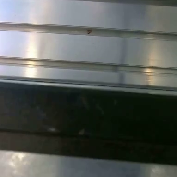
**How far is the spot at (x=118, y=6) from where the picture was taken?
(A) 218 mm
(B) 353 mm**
A

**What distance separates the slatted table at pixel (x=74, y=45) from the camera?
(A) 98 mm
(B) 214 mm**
B

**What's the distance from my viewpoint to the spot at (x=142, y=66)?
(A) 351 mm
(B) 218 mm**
B

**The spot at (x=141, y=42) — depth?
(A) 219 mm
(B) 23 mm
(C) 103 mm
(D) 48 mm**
A

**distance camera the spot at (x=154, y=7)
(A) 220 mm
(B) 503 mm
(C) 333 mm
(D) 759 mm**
A

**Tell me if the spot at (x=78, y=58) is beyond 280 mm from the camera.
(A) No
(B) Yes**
A

